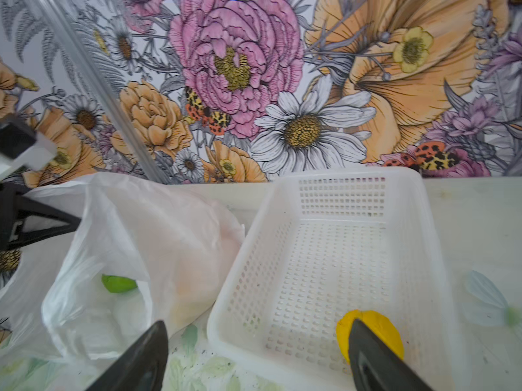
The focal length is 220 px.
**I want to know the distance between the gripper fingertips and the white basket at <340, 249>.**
36.9 cm

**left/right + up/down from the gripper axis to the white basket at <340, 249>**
Right by 16.5 cm and down by 17.2 cm

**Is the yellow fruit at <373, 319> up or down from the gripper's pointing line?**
Down

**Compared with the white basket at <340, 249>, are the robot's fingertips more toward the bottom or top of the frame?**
Bottom

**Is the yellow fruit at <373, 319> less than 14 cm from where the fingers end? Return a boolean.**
False

